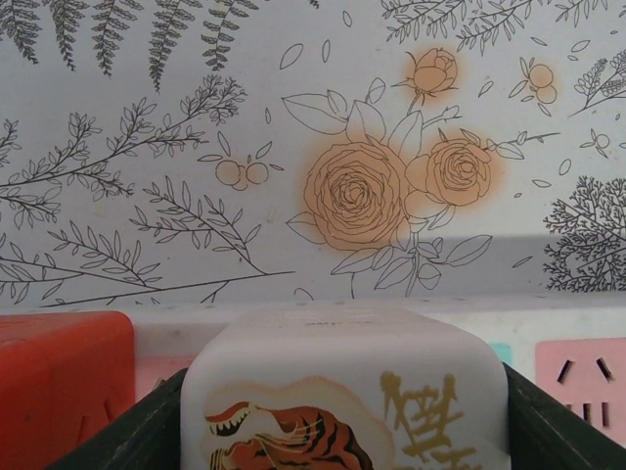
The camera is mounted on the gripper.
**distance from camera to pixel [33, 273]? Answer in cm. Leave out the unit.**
15.2

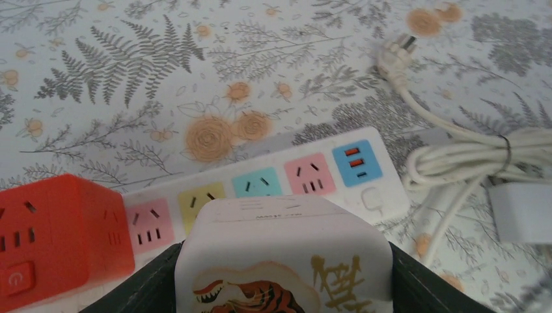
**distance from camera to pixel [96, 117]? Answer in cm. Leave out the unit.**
25.4

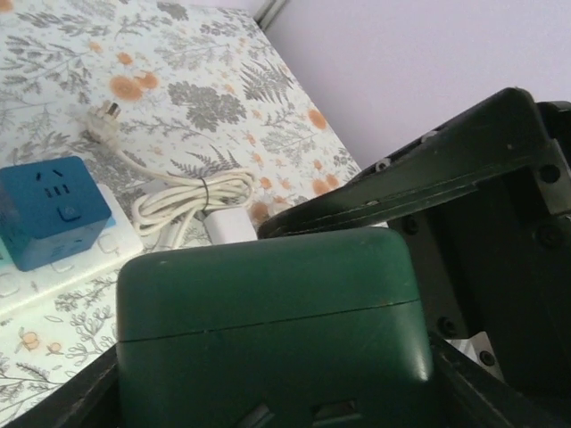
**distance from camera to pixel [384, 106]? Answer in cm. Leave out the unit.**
72.9

